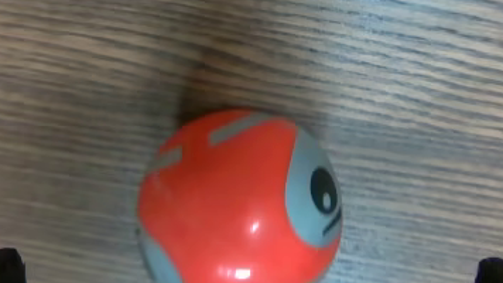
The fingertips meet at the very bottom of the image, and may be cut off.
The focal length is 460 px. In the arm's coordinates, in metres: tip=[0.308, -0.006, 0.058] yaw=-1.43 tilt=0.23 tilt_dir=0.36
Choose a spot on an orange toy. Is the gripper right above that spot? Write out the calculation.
Orange toy: pixel (239, 207)
Where the gripper would land: (250, 247)
Offset right in the picture ~ -0.003 m
Offset up in the picture ~ 0.008 m
Picture right, in the arm's axes = (cos(yaw), sin(yaw)) = (cos(-1.43), sin(-1.43)) = (0.140, -0.990)
Picture up, in the arm's axes = (-sin(yaw), cos(yaw)) = (0.990, 0.140)
Move = offset right * picture right + offset up * picture up = -0.003 * (0.140, -0.990) + 0.008 * (0.990, 0.140) = (0.007, 0.004) m
Goal = tip + move = (0.308, -0.006) + (0.007, 0.004) = (0.315, -0.002) m
Distance to move = sqrt(0.007**2 + 0.004**2) = 0.008 m
Lined up (within 0.02 m)? 0.008 < 0.02, so yes
